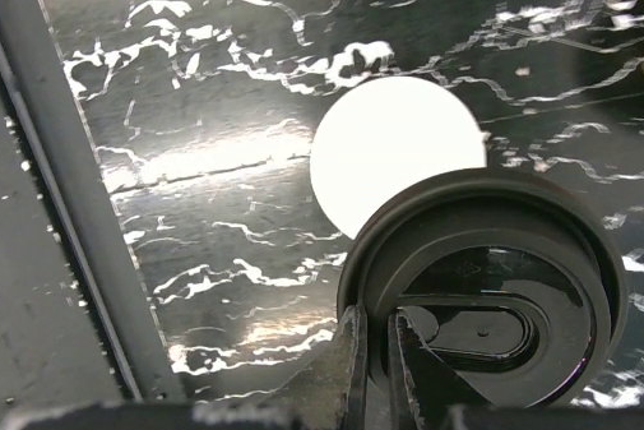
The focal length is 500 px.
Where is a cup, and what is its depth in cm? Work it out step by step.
Location: (385, 149)
Opposite edges: (311, 185), (463, 103)
Size in the image = √((463 − 311)² + (185 − 103)²) = 173 px
Physical size ≈ 8.6 cm
Depth = focal length × physical size / size in the image = 500 × 8.6 / 173 = 24.9 cm
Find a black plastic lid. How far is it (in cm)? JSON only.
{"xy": [482, 283], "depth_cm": 13.9}
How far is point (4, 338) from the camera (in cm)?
35.5
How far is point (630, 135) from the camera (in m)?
0.36
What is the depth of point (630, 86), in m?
0.34
